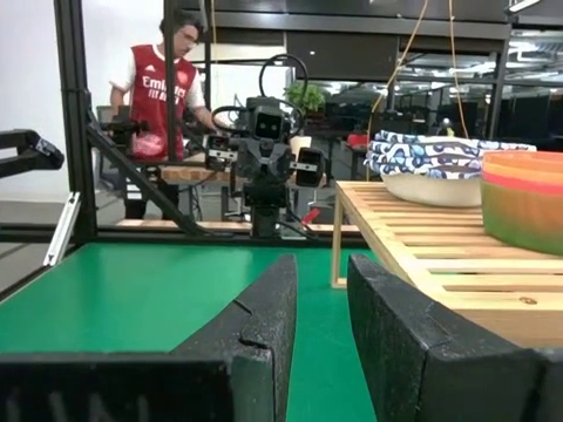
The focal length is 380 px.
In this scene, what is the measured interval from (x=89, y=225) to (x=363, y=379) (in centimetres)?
67.7

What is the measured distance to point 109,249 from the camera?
2.619ft

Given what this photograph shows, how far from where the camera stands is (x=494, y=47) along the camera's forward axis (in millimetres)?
2957

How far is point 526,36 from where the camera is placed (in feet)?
10.221

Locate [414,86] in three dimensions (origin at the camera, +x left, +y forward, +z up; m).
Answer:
(-1.103, 3.122, 1.034)

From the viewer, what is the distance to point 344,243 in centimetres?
78.6

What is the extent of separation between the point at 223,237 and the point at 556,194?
2.103 ft

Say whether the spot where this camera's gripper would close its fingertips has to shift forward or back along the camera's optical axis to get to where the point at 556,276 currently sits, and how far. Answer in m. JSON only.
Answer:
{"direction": "forward", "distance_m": 0.125}

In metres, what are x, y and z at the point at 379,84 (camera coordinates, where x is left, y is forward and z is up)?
(-0.807, 3.114, 1.037)

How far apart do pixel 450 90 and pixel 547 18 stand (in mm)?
955

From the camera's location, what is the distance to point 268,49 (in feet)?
10.125

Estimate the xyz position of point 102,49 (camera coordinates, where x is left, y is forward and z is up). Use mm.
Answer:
(1323, 2836, 1195)

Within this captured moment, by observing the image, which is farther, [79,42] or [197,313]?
[79,42]

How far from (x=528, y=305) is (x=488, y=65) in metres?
3.423

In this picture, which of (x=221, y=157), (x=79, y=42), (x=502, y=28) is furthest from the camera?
(x=502, y=28)

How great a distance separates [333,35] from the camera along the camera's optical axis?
304.3cm

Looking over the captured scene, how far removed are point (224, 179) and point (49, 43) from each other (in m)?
3.150

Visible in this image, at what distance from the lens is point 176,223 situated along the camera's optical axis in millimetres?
834

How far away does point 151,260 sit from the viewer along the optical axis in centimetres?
73.4

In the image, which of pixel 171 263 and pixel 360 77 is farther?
pixel 360 77

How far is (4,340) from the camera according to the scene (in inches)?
18.28

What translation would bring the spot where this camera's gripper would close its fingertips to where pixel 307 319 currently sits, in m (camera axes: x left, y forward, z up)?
(-0.023, 0.403, -0.127)

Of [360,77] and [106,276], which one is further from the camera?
[360,77]

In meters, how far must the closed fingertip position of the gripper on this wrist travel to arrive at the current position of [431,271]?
0.160

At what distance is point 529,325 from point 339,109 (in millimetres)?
3118

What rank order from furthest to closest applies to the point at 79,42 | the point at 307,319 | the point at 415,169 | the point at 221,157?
the point at 79,42
the point at 221,157
the point at 307,319
the point at 415,169

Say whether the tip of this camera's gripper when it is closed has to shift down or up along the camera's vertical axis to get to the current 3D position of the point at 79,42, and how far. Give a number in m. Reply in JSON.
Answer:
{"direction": "up", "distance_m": 0.341}
